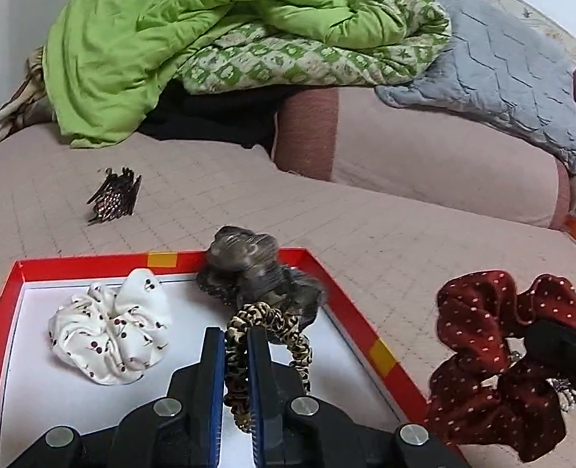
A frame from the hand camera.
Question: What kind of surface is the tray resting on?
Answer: a soft, pinkish-beige fabric surface

Question: Compared with the white cherry-print scrunchie at (112, 331), is the dark hair clip at (116, 196) closer to the camera? Yes or no?
Answer: no

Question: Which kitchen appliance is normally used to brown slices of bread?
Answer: a toaster

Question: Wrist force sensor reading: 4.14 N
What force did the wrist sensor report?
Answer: 4.14 N

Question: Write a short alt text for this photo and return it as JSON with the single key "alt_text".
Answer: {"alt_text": "A robot gripper over a red-rimmed white tray holding fabric scrunchies, with draped cloths in the background"}

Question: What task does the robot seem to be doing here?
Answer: sorting scrunchies with a tray

